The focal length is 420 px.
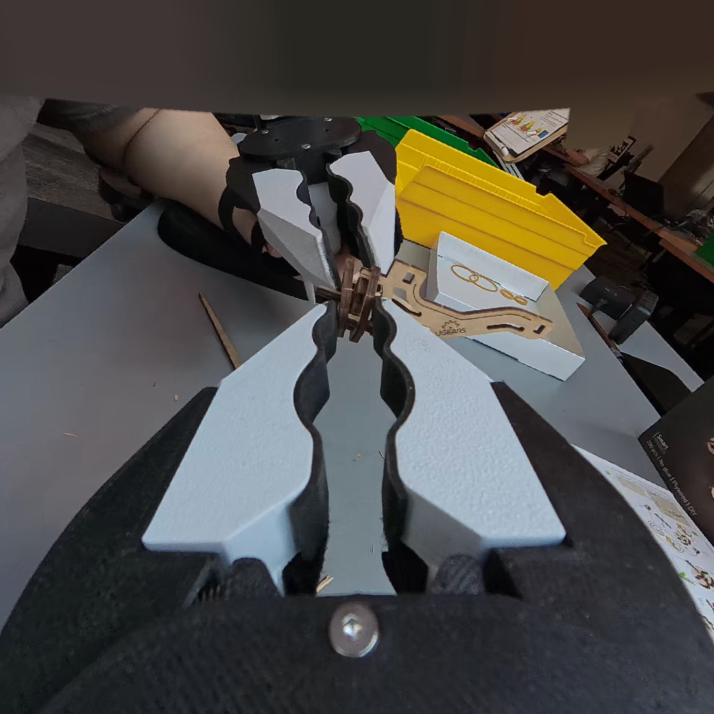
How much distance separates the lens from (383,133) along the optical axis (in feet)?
2.398

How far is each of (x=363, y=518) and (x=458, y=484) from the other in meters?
0.173

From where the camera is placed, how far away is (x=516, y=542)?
65 mm

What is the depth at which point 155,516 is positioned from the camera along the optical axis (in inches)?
2.71

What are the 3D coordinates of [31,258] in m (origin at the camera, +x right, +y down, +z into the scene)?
(-0.352, -0.108, 0.448)

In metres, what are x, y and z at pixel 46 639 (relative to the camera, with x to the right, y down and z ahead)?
(-0.039, 0.036, 0.055)

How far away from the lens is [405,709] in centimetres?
4.6

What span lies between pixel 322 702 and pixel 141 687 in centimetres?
2.0

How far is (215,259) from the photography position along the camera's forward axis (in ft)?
1.140

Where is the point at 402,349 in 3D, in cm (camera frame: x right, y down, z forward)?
(1.2, -0.2, 10.7)

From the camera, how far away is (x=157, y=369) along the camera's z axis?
0.253 m

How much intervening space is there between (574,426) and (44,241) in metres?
0.571

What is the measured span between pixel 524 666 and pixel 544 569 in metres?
0.016

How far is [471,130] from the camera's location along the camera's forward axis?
5.608 feet

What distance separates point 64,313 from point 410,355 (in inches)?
9.75

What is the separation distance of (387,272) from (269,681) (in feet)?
0.417

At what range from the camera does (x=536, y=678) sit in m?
0.047

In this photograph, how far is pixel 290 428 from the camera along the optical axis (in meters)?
0.084
